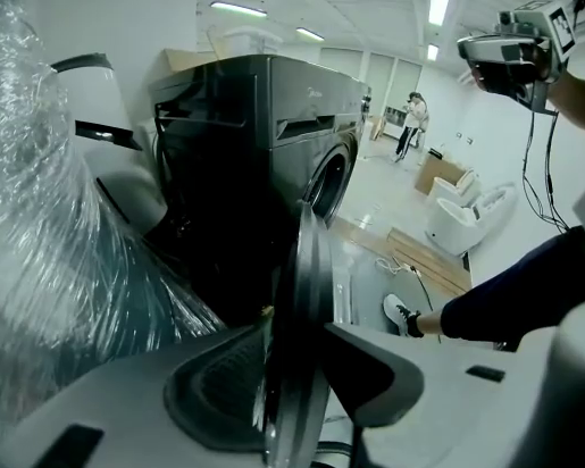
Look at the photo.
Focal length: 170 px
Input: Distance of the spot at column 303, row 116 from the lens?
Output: That's 10.4 inches.
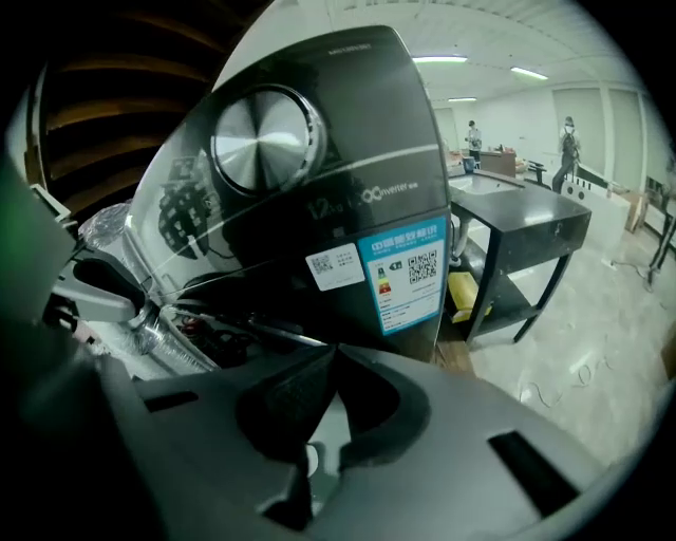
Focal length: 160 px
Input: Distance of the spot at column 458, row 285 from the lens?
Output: That's 25.6 inches.
